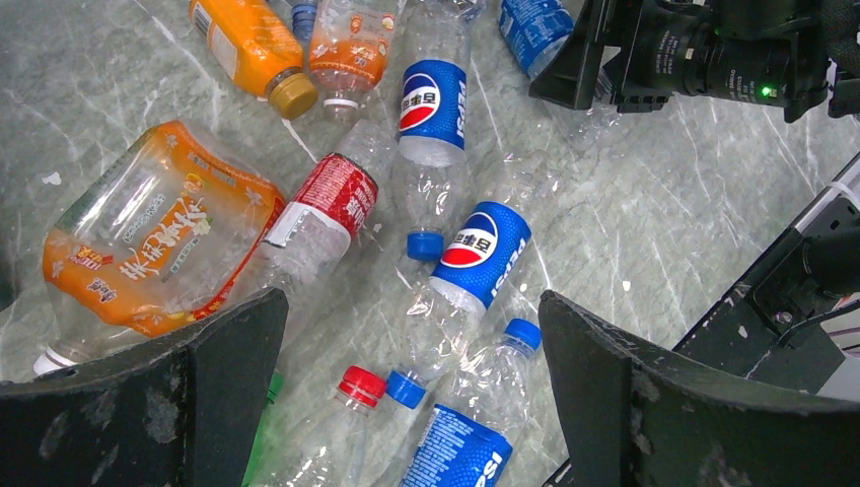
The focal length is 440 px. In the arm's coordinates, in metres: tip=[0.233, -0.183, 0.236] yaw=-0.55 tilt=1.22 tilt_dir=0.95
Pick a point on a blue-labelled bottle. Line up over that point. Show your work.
Blue-labelled bottle: pixel (479, 420)
Spot straight below the gripper: (365, 353)
Error right in the picture ≈ 0.089 m
Error up in the picture ≈ -0.049 m
Picture right, in the arm's axes = (cos(yaw), sin(yaw)) = (cos(-0.55), sin(-0.55)) = (0.853, -0.523)
Picture up, in the arm's axes = (-sin(yaw), cos(yaw)) = (0.523, 0.853)
Move = error right × picture right + error up × picture up = 0.089 × (0.853, -0.523) + (-0.049) × (0.523, 0.853) = (0.050, -0.088) m
Target = tip + move = (0.233, -0.183) + (0.050, -0.088) = (0.283, -0.271) m
Length of the move = √(0.050² + (-0.088)²) = 0.101 m
Lined up to begin with (within 0.02 m)? 0.101 ≥ 0.02, so no
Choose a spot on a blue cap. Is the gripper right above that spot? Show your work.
Blue cap: pixel (404, 391)
Spot straight below the gripper: (365, 353)
Error right in the picture ≈ 0.027 m
Error up in the picture ≈ -0.028 m
Picture right, in the arm's axes = (cos(yaw), sin(yaw)) = (cos(-0.55), sin(-0.55)) = (0.853, -0.523)
Picture up, in the arm's axes = (-sin(yaw), cos(yaw)) = (0.523, 0.853)
Move = error right × picture right + error up × picture up = 0.027 × (0.853, -0.523) + (-0.028) × (0.523, 0.853) = (0.008, -0.038) m
Target = tip + move = (0.233, -0.183) + (0.008, -0.038) = (0.241, -0.221) m
Length of the move = √(0.008² + (-0.038)²) = 0.039 m
Lined up (within 0.02 m)? 0.039 ≥ 0.02, so no
